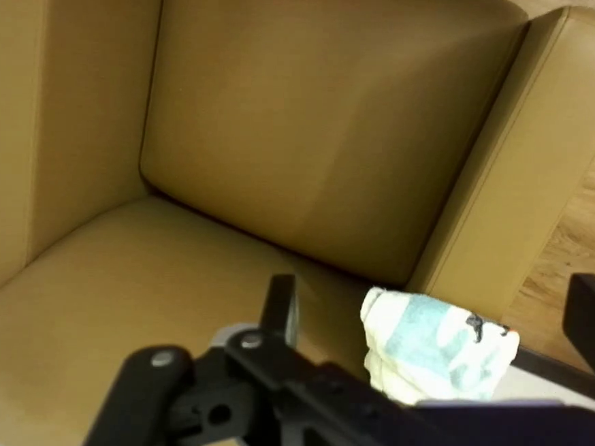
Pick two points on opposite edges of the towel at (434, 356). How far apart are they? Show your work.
True size ≈ 17.1 cm
Opposite edges: (365, 331), (499, 379)
Size in the image = sqrt((499 - 365)^2 + (379 - 331)^2) = 142 px
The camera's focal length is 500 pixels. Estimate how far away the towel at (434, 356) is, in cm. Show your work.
Depth = focal length * true size / size in the image = 500 * 17.1 / 142 = 60.2 cm
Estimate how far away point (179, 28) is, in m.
0.786
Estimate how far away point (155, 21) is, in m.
0.779
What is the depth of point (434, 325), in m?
0.595
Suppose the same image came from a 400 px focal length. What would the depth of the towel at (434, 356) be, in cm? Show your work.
Depth = focal length * true size / size in the image = 400 * 17.1 / 142 = 48.2 cm
